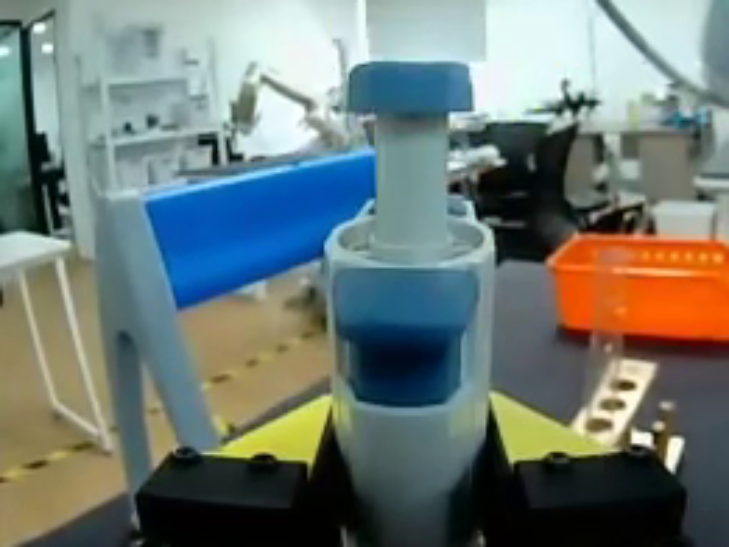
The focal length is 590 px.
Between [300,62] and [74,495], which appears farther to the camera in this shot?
[300,62]

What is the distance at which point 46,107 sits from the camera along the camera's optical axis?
17.291 ft

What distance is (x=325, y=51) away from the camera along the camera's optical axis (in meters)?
6.276

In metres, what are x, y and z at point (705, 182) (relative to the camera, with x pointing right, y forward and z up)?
(1.116, 1.705, 0.266)

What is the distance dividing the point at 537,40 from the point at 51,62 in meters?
4.921

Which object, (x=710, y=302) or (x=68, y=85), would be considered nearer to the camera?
(x=710, y=302)

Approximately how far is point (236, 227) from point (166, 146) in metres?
4.868

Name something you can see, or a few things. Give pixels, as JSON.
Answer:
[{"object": "blue-and-white pipette", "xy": [406, 322]}]

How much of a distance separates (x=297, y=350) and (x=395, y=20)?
15.095 feet

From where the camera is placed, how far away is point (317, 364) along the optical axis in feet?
8.285

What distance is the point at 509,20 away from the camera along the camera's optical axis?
17.601 ft

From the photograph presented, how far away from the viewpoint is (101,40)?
14.352 feet

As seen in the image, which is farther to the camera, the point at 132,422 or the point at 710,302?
the point at 710,302

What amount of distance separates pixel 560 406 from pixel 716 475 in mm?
186

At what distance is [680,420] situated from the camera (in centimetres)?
49.3

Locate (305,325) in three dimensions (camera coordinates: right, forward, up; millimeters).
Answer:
(-294, 2979, -264)

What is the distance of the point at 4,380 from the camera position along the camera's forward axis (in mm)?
2425

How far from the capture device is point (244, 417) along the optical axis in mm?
2125
